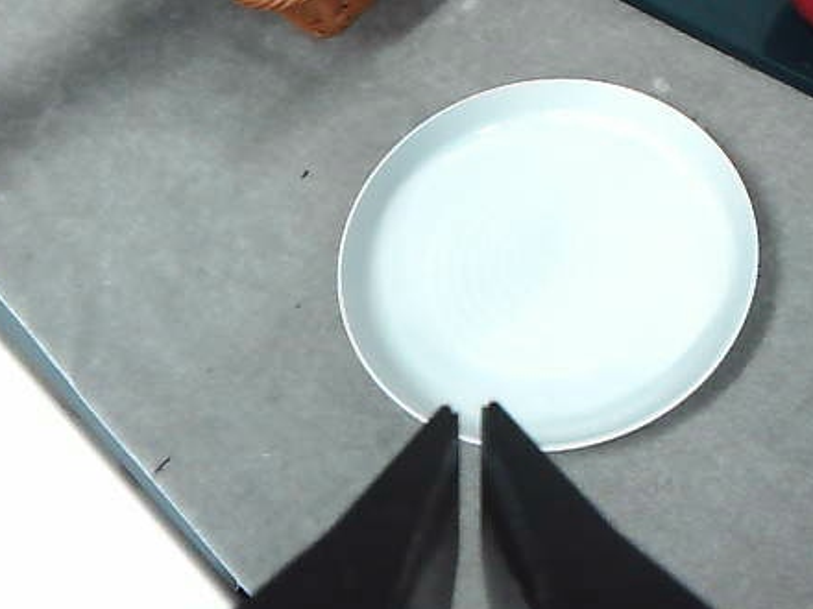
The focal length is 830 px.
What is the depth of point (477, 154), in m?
0.42
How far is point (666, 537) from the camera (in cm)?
31.6
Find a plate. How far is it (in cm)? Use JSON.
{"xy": [551, 244], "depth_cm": 38.4}
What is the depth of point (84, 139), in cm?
48.7
